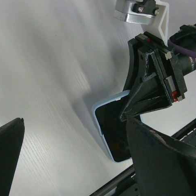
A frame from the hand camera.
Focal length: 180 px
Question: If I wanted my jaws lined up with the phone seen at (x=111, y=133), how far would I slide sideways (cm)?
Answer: It's 6.3 cm right.

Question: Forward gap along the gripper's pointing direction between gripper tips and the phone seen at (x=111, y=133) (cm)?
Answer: 6.8 cm along the approach axis.

